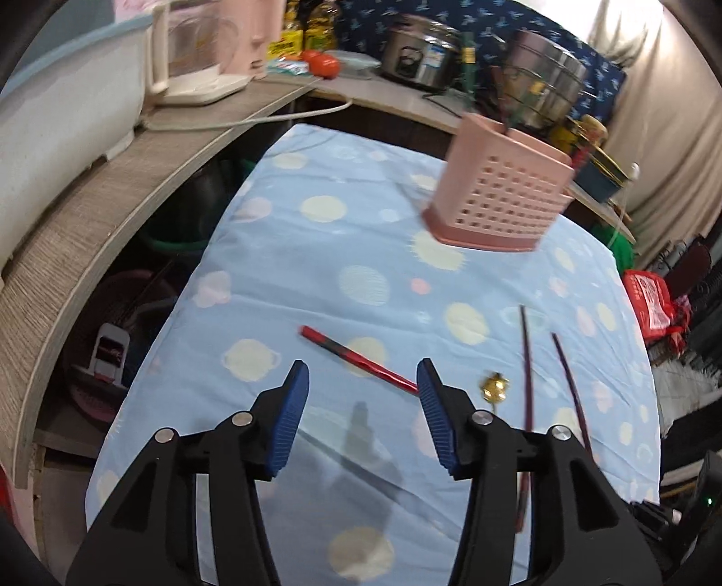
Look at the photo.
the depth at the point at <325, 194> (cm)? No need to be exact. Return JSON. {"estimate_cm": 32}
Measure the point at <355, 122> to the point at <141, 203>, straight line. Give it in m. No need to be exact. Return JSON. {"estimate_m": 0.61}
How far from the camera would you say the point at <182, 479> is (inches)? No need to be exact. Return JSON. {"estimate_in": 2}
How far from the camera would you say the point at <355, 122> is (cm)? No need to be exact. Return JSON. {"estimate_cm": 63}
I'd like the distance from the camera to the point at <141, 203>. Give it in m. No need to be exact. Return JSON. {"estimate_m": 0.18}
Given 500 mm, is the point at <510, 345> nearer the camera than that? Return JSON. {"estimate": true}
